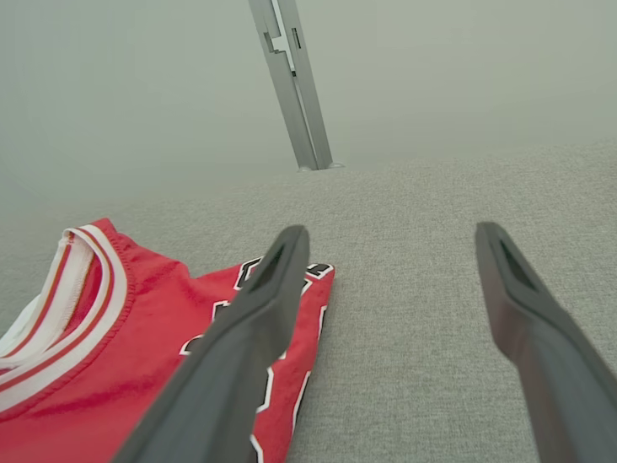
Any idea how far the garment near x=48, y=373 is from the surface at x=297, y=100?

Approximately 64.7 centimetres.

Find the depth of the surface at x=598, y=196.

Maybe 31.4 centimetres.

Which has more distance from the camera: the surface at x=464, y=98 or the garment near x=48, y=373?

That's the surface at x=464, y=98.

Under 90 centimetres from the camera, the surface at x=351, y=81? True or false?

true

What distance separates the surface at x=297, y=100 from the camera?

79.8 centimetres, roughly.

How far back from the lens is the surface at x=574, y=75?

66.3 centimetres.

